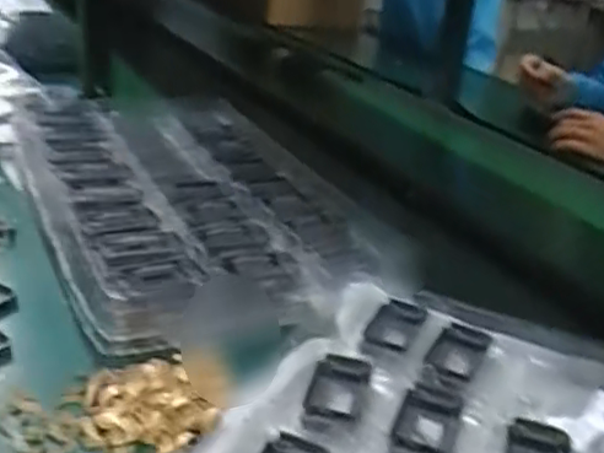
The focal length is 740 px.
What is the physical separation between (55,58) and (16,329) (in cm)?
85.9

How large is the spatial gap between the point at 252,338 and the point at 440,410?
0.636ft

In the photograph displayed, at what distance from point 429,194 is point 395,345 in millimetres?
599

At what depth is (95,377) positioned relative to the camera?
1.871 ft

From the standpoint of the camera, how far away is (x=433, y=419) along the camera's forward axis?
457mm

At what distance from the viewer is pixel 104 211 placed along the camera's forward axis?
0.714m

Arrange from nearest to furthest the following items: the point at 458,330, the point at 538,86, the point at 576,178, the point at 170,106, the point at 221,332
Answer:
the point at 458,330
the point at 221,332
the point at 170,106
the point at 576,178
the point at 538,86

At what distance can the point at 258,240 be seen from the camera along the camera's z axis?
690 millimetres

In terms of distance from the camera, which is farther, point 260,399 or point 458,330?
point 458,330

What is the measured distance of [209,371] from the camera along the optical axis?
604 mm

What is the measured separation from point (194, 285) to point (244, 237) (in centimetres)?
10.0

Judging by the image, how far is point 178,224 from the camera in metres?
0.717

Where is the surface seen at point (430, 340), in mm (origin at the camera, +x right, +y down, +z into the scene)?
(91, 81, 527)

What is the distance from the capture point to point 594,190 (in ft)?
3.817

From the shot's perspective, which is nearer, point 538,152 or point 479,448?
point 479,448

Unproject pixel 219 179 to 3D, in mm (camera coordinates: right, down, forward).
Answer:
(-95, -54, 848)

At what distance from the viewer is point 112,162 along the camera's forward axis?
0.838 meters

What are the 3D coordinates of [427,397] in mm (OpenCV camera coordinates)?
(80, 108, 471)

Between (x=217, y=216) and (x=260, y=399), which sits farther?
(x=217, y=216)

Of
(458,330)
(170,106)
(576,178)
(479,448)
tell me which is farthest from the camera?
(576,178)

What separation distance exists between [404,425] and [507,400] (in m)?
0.087

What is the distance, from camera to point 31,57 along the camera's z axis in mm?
1420

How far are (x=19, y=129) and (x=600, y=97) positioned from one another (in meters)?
0.983
